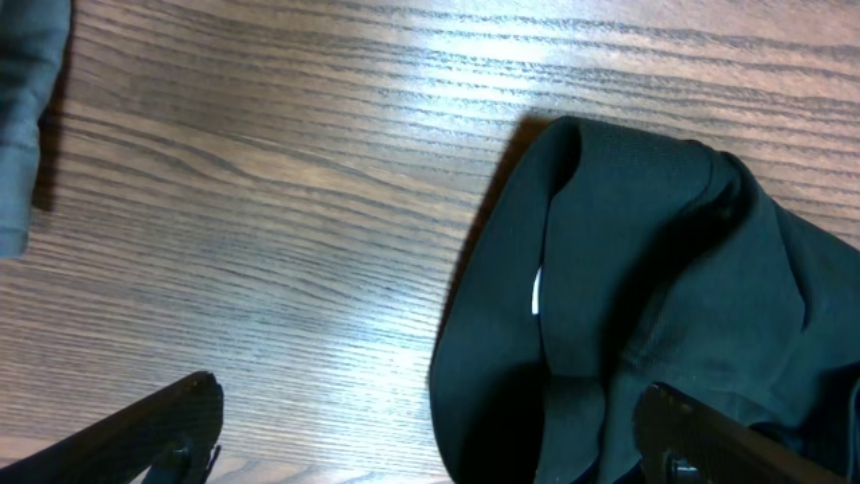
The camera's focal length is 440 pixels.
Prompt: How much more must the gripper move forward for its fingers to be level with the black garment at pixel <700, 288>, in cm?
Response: 9.2cm

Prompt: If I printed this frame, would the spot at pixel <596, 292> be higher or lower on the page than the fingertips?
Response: Higher

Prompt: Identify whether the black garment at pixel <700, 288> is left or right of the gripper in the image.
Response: Right

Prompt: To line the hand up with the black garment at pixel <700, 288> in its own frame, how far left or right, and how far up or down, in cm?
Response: 11.8cm right and 2.9cm down

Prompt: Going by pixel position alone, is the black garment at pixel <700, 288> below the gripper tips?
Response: No

